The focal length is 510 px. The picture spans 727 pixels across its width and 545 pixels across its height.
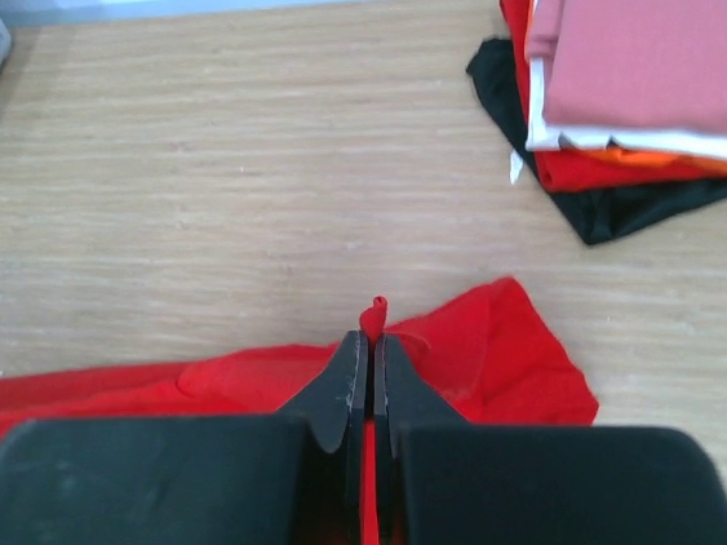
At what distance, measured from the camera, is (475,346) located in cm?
34.6

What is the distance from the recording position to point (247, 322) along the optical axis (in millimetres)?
414

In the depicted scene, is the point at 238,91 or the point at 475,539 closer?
the point at 475,539

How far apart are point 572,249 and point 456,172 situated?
11.3 cm

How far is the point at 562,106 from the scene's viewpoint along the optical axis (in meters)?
0.311

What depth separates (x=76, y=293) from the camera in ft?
1.500

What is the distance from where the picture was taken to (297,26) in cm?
51.0

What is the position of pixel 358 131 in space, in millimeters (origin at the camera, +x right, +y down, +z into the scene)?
(-4, -126, 454)

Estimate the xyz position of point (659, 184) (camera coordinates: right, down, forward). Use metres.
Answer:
(0.217, -0.065, 0.362)

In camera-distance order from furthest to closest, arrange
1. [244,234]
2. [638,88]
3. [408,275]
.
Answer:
[244,234] → [408,275] → [638,88]

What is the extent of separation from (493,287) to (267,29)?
1.155ft

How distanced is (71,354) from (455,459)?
48.3 centimetres

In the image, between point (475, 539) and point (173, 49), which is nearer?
point (475, 539)

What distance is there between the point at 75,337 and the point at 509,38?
46.0 cm

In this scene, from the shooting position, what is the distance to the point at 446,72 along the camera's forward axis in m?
0.457

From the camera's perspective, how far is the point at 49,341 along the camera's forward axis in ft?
1.465

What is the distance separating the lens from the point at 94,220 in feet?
1.576

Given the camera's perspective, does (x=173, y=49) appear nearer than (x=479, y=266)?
No

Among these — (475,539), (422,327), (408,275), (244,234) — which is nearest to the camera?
(475,539)

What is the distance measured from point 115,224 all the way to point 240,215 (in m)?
0.124

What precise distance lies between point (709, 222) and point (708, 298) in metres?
0.060

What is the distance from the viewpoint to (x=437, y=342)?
0.356 meters

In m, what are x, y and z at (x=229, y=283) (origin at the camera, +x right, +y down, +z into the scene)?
(-0.113, 0.009, 0.429)
